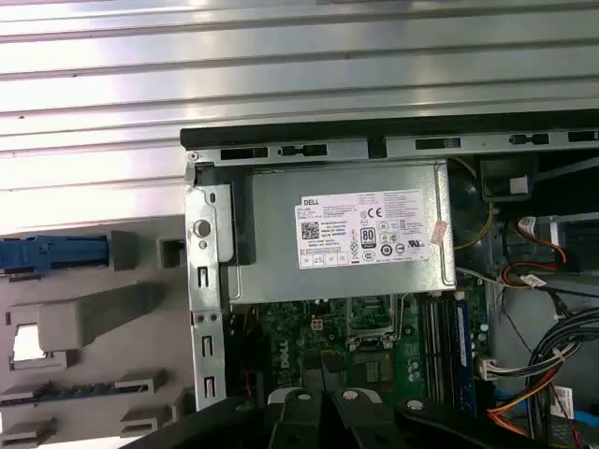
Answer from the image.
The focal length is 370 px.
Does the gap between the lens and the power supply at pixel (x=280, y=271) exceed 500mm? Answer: no
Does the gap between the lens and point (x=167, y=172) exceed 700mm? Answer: no
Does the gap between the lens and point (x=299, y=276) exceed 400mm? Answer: no
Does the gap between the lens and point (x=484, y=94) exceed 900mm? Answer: no
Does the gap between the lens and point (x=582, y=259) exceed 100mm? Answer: yes
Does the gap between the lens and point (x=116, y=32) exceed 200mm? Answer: yes
